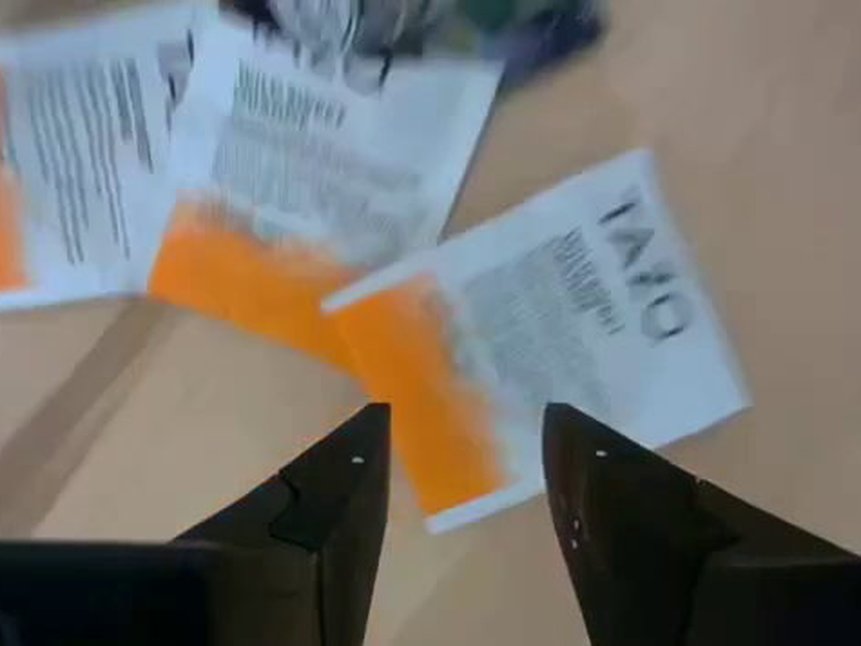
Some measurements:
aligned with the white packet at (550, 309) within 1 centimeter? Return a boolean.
false
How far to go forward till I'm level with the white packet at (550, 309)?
3.5 centimeters
